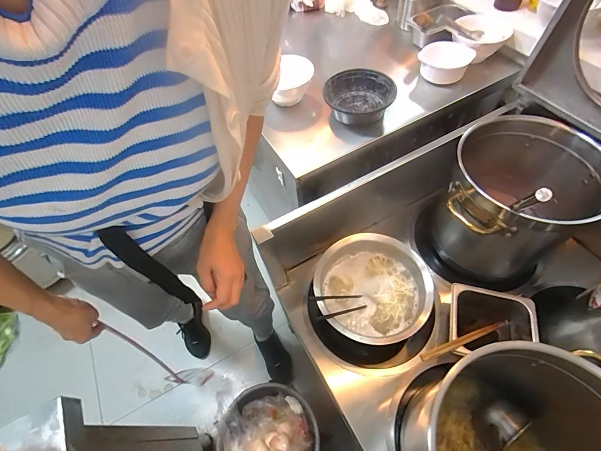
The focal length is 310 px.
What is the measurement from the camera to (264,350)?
1168 mm

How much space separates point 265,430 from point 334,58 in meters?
1.366

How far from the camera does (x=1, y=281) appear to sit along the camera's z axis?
15.70 inches

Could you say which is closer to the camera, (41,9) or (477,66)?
(41,9)

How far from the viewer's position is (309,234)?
0.931m

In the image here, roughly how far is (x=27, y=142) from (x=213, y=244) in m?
0.292

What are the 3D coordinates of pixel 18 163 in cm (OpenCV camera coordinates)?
(-19.8, -4.4, 21.8)

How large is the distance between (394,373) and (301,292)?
30.1 centimetres

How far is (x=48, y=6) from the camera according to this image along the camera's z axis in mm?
158

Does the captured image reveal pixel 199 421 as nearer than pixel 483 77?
No

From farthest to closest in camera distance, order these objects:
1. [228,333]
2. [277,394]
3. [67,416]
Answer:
[228,333] > [277,394] > [67,416]

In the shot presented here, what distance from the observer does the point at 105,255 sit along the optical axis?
1.382 feet

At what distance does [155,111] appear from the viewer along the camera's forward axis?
24.5cm

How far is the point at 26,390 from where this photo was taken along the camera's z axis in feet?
3.994

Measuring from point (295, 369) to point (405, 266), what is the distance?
26.13 inches

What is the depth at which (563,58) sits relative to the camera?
0.718 metres

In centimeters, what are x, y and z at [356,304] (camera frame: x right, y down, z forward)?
(13.8, 19.3, 75.7)

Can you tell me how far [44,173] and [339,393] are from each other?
0.708m

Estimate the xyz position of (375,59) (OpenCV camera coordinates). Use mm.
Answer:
(267, -588, 1100)

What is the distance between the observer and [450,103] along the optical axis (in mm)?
815

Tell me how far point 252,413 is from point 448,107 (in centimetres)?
101.3

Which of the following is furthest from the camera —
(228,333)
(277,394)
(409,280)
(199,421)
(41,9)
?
(228,333)

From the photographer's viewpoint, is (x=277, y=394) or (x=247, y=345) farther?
(x=247, y=345)
